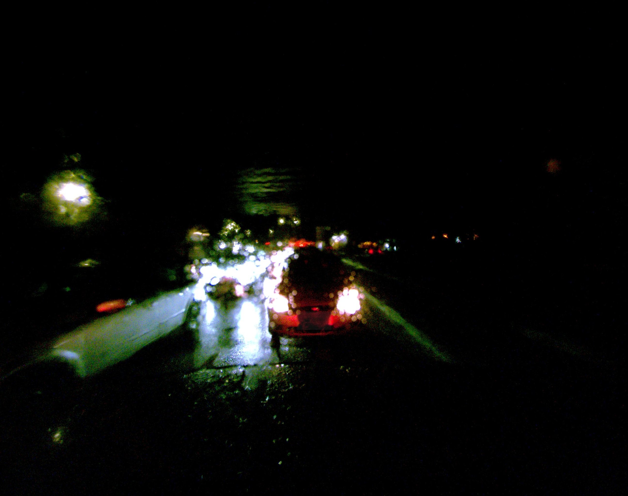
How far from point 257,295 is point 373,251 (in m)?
24.7

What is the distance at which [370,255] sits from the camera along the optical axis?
2687 centimetres

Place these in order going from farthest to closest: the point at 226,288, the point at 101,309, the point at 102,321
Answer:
1. the point at 226,288
2. the point at 101,309
3. the point at 102,321

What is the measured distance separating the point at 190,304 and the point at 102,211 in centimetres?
1317

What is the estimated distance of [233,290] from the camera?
823 cm

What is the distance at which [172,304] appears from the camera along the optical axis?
12.2 ft

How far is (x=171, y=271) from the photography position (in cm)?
419

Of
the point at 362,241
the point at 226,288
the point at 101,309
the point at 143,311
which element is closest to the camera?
the point at 101,309

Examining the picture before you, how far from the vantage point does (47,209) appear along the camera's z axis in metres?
9.89

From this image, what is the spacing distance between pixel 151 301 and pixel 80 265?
40.5 feet

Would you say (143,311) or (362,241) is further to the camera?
(362,241)

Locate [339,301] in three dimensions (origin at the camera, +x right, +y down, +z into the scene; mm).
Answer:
(412, 844, 3681)

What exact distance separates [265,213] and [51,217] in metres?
13.9

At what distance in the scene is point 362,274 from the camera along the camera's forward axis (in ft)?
38.7

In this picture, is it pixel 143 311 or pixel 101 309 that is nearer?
pixel 101 309

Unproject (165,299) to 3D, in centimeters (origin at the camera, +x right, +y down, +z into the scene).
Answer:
(-247, 81, 365)

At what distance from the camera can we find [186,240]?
21027 mm

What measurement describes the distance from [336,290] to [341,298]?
420mm

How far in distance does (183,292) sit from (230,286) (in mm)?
4071

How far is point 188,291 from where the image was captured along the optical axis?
431cm

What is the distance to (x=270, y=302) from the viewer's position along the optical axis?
3857mm

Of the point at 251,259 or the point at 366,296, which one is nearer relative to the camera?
the point at 366,296

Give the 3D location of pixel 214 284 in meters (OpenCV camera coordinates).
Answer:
(-3.68, 1.25, 8.06)
